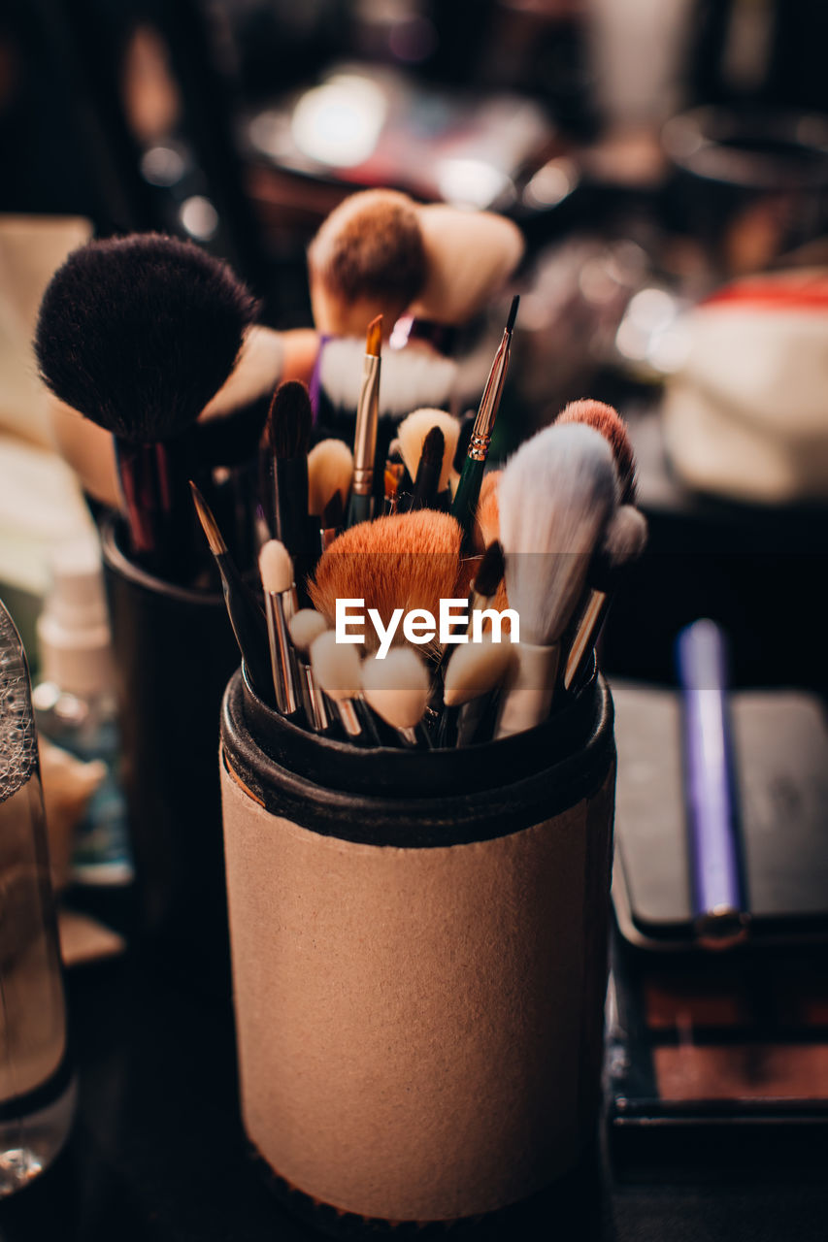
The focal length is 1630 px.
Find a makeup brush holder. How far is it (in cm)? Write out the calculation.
Position in the image: (419, 961)
Endpoints: (410, 1219), (424, 752)
Apparent span = sqrt((424 - 410)^2 + (1219 - 752)^2) = 467 px
Actual span ≈ 10.2 cm
Distance from the camera = focal length * actual span / apparent span = 1630 * 10.2 / 467 = 35.6 cm
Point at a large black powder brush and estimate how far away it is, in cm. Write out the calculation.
Position in the image: (145, 368)
Endpoints: (132, 236), (167, 576)
Apparent span = sqrt((167 - 132)^2 + (576 - 236)^2) = 342 px
Actual span ≈ 8.0 cm
Distance from the camera = focal length * actual span / apparent span = 1630 * 8.0 / 342 = 38.1 cm
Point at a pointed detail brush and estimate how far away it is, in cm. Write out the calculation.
Position in the image: (483, 434)
Endpoints: (464, 540), (516, 295)
Apparent span = sqrt((516 - 464)^2 + (540 - 295)^2) = 250 px
Actual span ≈ 5.5 cm
Distance from the camera = focal length * actual span / apparent span = 1630 * 5.5 / 250 = 35.9 cm
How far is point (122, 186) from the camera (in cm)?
62.3
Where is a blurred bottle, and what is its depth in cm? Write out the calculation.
Position in the image: (84, 706)
Endpoints: (65, 545), (105, 883)
Apparent span = sqrt((105 - 65)^2 + (883 - 545)^2) = 340 px
Actual span ≈ 10.6 cm
Distance from the camera = focal length * actual span / apparent span = 1630 * 10.6 / 340 = 50.8 cm
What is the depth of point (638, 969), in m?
0.465
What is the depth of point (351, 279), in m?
0.407
